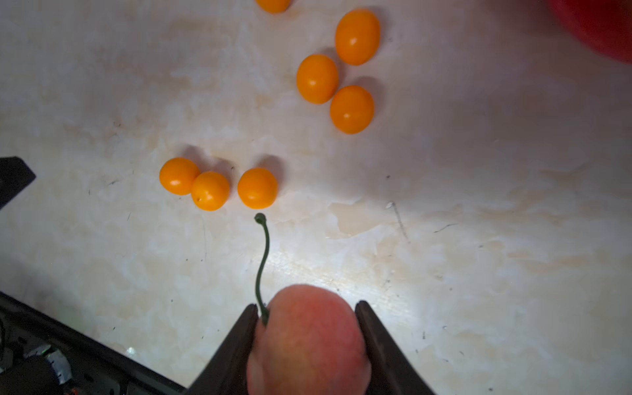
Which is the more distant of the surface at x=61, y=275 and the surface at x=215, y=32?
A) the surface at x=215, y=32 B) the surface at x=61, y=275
B)
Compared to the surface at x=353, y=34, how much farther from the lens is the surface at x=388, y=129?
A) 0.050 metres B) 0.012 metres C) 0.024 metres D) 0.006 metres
C)
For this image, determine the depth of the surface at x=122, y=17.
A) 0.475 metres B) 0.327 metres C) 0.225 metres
C)
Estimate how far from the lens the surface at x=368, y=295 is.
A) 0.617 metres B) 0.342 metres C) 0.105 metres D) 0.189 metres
D)
